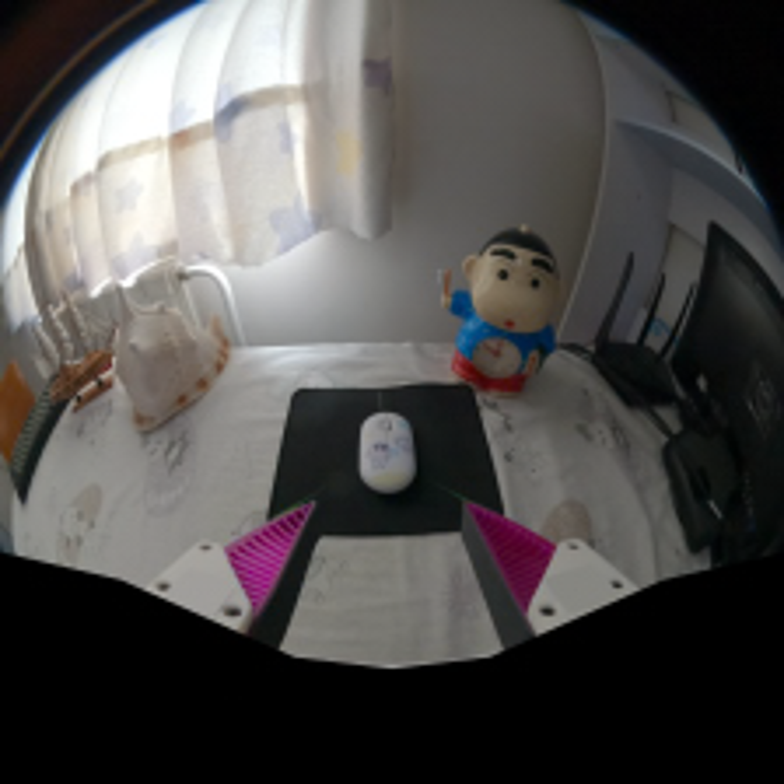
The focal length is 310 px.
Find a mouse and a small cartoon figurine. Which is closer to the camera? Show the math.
Mouse: pixel (386, 460), depth ~ 31.0 cm
Small cartoon figurine: pixel (505, 337), depth ~ 35.1 cm
Depths: 31.0 < 35.1
Closer: mouse
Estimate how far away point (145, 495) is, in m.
0.271
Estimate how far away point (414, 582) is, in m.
0.248
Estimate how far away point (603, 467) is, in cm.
33.6
